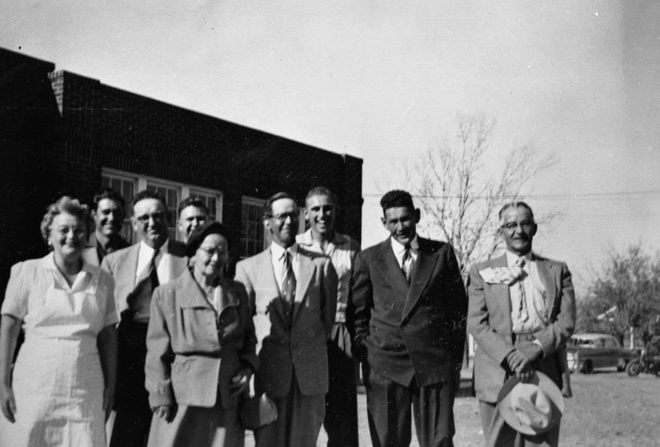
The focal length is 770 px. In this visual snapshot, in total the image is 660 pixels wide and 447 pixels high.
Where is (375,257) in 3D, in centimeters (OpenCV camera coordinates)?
(33, 25, 560)

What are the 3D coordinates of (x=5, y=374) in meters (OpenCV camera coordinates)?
(-1.93, 0.90, 4.57)

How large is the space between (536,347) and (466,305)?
0.63 meters

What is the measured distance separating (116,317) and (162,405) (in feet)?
2.34

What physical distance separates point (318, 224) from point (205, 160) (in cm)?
768

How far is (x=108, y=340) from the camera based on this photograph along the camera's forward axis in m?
4.84

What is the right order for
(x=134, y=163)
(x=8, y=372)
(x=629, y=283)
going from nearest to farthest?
(x=8, y=372) < (x=134, y=163) < (x=629, y=283)

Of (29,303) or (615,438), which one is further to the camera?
(615,438)

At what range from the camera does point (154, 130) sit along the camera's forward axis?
12.4 m

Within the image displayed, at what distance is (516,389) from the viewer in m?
5.24

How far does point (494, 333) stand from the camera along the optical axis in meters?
5.38

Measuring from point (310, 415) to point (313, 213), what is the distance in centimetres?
152

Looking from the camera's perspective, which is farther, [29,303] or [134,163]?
[134,163]

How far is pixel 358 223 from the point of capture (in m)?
16.0

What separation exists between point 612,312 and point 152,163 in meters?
38.4

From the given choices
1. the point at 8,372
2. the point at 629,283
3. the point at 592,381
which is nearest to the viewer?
the point at 8,372

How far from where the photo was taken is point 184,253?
5148mm

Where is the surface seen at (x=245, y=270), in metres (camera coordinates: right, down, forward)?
(-0.58, 0.32, 5.30)

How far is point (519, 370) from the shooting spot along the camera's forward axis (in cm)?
519

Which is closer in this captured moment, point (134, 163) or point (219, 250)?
point (219, 250)

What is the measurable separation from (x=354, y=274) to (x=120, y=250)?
1680mm

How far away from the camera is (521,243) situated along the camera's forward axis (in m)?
5.50

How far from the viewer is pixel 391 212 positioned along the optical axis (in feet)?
18.2
